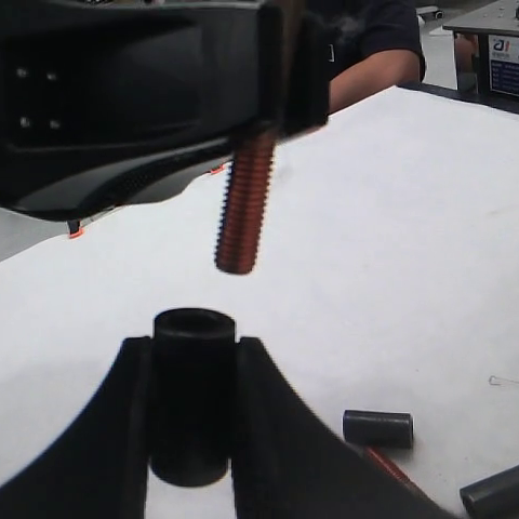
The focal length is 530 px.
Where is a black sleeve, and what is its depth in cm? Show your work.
Pixel: (193, 395)
Edge pixels: (185, 487), (197, 308)
Apparent size = sqrt((197 - 185)**2 + (487 - 308)**2) = 179 px
Real size ~ 3.6 cm
Distance = focal length * real size / apparent size = 530 * 3.6 / 179 = 10.7 cm
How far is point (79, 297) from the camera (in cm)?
53.2
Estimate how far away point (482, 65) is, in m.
0.63
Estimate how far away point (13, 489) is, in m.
0.07
